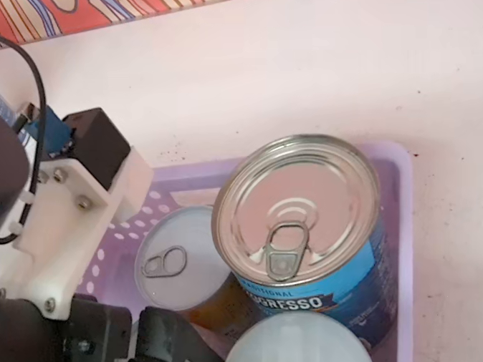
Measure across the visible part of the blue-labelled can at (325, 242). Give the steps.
True size ≈ 7.9 cm
Endpoints: (224, 260), (384, 233)
Size in pixels = √((384 − 224)² + (260 − 233)²) = 162 px
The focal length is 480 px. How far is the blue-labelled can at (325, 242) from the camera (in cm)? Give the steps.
Distance from the camera = focal length × true size ÷ size in pixels = 480 × 7.9 ÷ 162 = 23.4 cm
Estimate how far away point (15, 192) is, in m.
0.13
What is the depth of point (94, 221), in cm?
23.0
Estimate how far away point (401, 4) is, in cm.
45.0
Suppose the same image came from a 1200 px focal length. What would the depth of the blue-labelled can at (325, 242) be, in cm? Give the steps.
Distance from the camera = focal length × true size ÷ size in pixels = 1200 × 7.9 ÷ 162 = 58.5 cm
